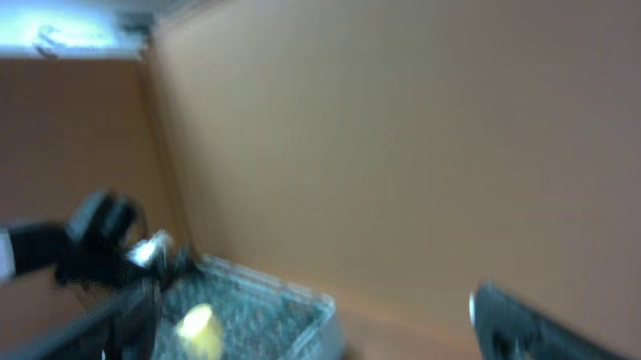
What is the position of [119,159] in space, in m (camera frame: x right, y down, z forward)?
(-0.564, -0.055, 0.919)

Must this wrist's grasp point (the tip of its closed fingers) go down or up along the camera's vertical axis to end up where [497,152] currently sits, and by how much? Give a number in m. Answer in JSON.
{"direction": "up", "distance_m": 0.075}

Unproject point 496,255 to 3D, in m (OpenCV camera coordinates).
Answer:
(0.296, 0.127, 0.535)

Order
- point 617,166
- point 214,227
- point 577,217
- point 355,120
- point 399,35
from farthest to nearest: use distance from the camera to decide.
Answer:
point 214,227 > point 355,120 > point 399,35 > point 577,217 > point 617,166

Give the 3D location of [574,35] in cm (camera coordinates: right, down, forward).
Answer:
(31.7, -17.7, 39.6)

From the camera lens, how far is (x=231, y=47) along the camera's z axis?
0.767m

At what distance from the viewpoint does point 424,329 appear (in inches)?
26.67

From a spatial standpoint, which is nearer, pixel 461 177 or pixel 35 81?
pixel 461 177

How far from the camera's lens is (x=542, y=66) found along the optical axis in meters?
0.424

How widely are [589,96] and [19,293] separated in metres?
1.128

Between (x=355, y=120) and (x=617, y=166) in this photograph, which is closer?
(x=617, y=166)

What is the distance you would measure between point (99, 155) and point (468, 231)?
0.925 m

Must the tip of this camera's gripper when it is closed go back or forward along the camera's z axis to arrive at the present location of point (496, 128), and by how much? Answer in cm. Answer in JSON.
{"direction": "forward", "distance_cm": 38.5}

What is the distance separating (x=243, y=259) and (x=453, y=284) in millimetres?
657

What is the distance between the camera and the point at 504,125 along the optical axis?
18.58 inches

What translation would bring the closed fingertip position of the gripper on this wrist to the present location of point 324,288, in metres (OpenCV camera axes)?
(0.017, 0.249, 0.743)

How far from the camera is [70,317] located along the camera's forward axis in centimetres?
80.4

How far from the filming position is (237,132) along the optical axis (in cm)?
85.5

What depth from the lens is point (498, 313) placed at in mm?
82

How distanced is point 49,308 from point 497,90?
1.050 m

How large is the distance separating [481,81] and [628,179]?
219mm

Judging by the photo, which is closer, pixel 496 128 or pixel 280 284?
pixel 496 128

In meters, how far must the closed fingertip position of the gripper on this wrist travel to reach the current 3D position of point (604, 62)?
0.484

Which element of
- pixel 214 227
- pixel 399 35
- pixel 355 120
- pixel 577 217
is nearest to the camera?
pixel 577 217

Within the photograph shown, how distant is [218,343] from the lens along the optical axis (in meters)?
0.687

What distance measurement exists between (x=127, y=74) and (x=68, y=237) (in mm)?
667

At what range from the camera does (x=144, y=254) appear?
513mm
